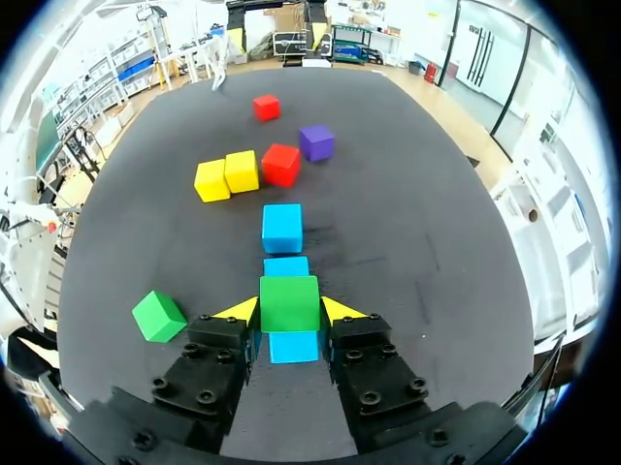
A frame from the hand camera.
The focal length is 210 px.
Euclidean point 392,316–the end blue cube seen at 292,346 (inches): 3
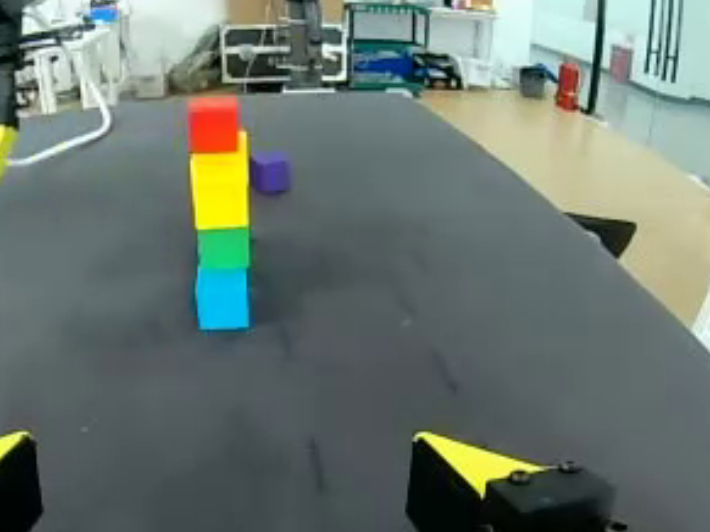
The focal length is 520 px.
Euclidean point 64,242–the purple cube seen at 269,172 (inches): 8
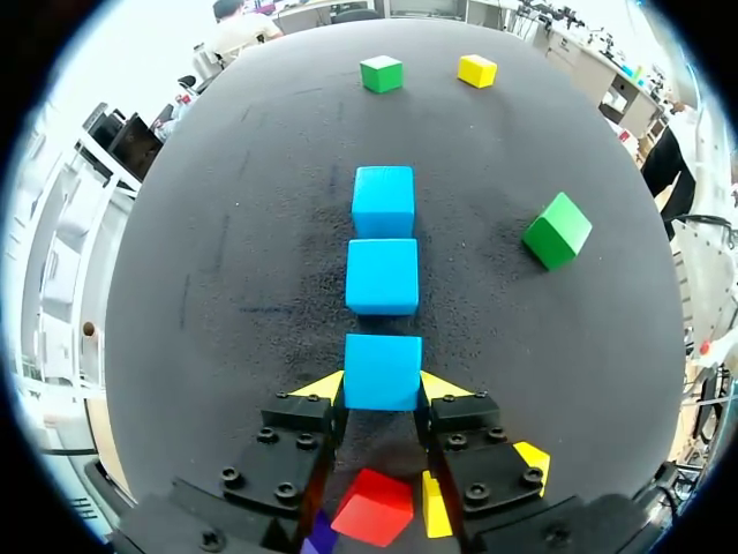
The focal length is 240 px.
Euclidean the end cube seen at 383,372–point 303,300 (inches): 3
